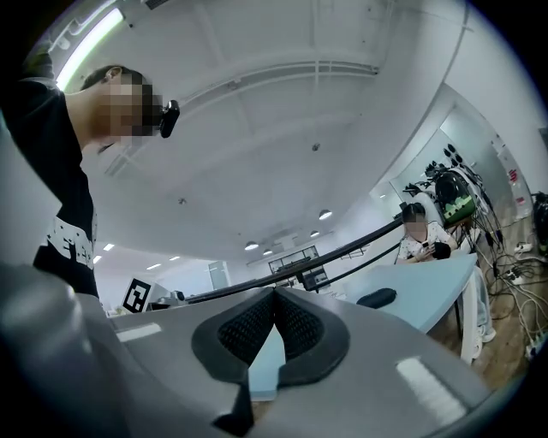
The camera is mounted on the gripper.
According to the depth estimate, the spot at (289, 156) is 3.28 meters from the camera.
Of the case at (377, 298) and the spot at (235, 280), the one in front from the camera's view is the case at (377, 298).
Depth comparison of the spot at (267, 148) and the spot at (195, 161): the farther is the spot at (267, 148).
